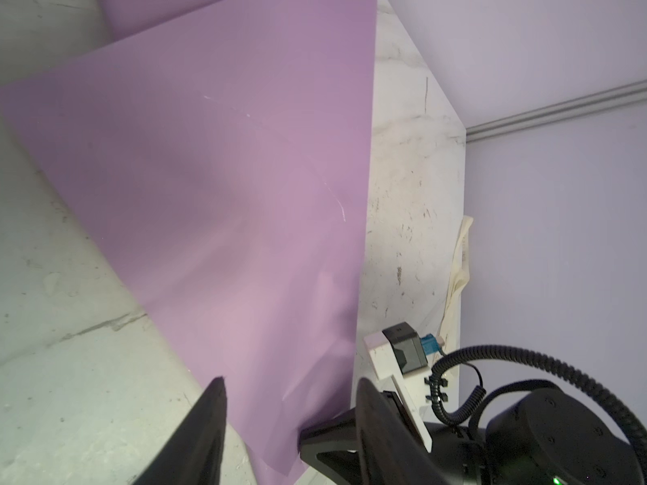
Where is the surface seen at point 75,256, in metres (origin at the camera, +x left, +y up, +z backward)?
(0.136, -0.007, -0.135)

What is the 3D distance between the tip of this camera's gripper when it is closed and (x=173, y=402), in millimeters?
132

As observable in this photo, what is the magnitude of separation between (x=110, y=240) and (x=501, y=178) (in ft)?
2.766

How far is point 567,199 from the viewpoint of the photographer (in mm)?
668

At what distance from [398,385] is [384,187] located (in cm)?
25.2

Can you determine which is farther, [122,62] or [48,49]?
[122,62]

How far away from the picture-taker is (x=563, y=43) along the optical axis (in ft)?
1.721

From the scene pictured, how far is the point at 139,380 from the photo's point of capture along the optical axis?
0.524 ft

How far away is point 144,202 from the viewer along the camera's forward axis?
0.527 ft

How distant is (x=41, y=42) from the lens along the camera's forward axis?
12.4 cm

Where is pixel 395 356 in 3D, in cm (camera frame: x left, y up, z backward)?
(-6.0, -9.1, -24.4)

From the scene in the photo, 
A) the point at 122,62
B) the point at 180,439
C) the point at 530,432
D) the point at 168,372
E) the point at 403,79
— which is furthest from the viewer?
the point at 403,79

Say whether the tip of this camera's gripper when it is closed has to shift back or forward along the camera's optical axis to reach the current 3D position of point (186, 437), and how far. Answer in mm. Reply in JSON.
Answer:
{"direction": "back", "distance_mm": 29}

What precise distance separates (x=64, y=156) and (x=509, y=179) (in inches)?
33.76

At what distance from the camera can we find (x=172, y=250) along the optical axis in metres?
0.174

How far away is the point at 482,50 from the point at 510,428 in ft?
1.904

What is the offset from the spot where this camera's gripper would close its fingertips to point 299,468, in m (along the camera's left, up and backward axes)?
(0.014, -0.154, -0.171)

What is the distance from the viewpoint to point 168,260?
173 millimetres

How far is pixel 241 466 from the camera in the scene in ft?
0.710

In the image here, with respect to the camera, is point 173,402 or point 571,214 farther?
point 571,214

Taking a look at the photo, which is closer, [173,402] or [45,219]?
[45,219]

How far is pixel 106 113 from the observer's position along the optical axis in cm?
14.5

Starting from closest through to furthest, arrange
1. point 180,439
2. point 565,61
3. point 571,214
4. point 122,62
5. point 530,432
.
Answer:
point 180,439
point 122,62
point 530,432
point 565,61
point 571,214

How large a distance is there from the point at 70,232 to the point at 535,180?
86.5 centimetres

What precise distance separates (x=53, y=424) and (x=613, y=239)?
87.8cm

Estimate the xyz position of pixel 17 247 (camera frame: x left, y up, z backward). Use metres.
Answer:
(0.150, -0.002, -0.118)

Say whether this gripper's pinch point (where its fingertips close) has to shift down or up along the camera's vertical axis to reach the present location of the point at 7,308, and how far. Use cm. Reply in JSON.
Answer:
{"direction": "up", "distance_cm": 2.0}
